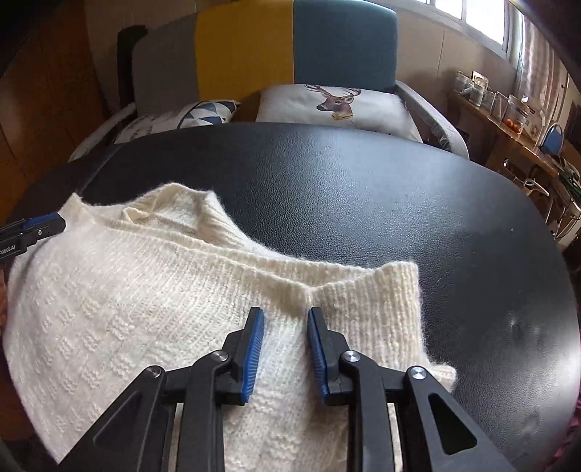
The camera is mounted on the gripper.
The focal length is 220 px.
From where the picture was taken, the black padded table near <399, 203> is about 19.8 cm away.
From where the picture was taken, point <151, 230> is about 16.7 cm away.
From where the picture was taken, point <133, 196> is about 23.1 cm away.
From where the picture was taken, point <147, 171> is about 26.2 cm away.
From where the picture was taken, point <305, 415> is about 8.4 cm away.
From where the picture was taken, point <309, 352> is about 10.6 cm away.
